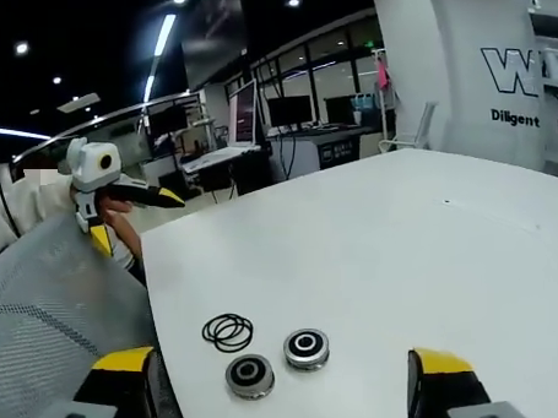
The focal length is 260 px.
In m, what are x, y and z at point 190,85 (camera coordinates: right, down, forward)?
(-0.396, -0.573, 1.044)

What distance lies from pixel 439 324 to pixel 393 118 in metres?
2.76

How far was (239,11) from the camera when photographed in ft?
1.96

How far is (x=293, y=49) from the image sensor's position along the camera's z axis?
426.7 centimetres

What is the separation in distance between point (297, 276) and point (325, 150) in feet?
6.99

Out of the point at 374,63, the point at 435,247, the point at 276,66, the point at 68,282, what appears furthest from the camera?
the point at 276,66

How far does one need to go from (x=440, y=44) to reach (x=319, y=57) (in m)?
2.56

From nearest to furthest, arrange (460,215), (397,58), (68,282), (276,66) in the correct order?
1. (68,282)
2. (460,215)
3. (397,58)
4. (276,66)

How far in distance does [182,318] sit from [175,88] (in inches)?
237.79

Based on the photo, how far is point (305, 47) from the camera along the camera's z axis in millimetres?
4025

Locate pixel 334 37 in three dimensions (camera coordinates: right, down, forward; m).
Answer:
(0.882, -2.777, 3.449)

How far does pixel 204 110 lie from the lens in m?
5.15

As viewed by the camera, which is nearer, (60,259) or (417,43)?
(60,259)

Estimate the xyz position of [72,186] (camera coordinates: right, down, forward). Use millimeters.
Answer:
(-322, -43, 313)

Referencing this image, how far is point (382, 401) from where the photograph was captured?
0.501 feet

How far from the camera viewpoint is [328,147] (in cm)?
233.2

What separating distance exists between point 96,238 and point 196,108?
5.66m

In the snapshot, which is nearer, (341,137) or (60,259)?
(60,259)

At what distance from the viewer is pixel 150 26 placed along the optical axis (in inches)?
101.00

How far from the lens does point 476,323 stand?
0.635 ft

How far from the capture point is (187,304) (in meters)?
0.32

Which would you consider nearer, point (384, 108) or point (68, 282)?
point (68, 282)

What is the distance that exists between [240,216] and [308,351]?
0.43 m
